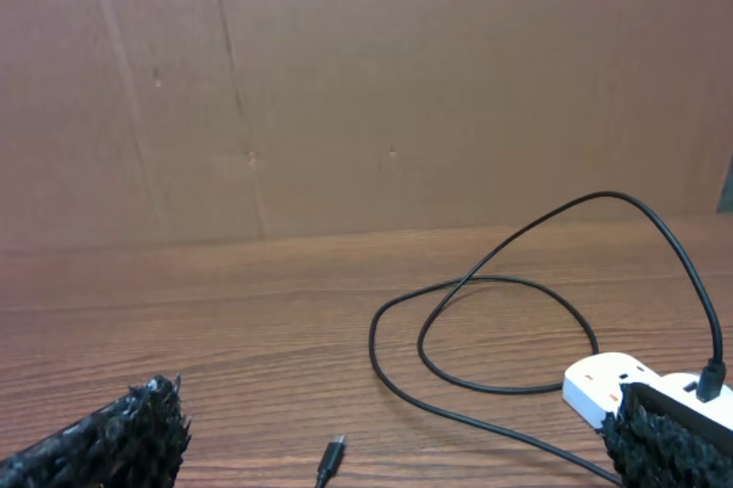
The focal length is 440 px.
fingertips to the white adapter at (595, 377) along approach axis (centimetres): 18.3
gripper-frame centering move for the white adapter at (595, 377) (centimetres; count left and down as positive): -13.9, 15.5
